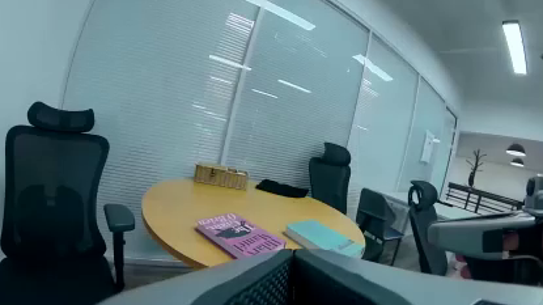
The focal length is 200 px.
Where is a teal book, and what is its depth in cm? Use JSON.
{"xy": [325, 236], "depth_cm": 65.7}
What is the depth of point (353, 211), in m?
1.966
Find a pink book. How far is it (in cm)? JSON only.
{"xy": [237, 233], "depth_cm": 53.4}
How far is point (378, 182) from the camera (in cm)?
211.8
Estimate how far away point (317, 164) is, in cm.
147.8
